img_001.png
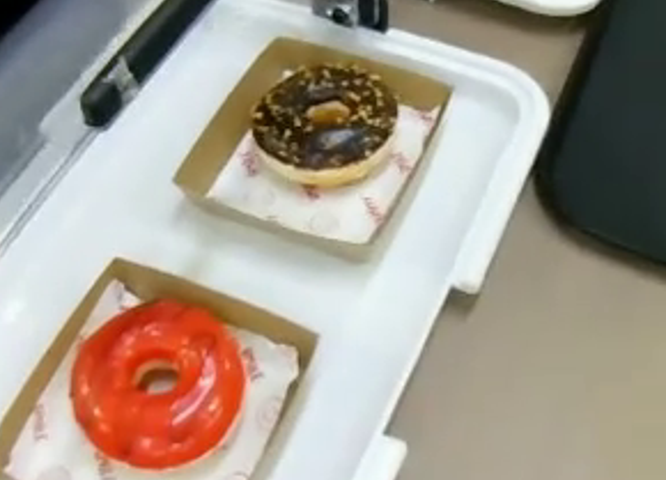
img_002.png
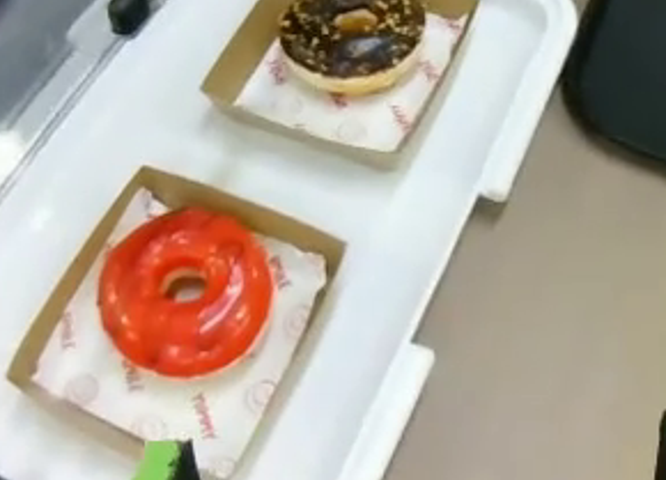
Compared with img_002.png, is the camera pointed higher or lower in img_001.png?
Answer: Higher
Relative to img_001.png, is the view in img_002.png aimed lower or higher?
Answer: Lower
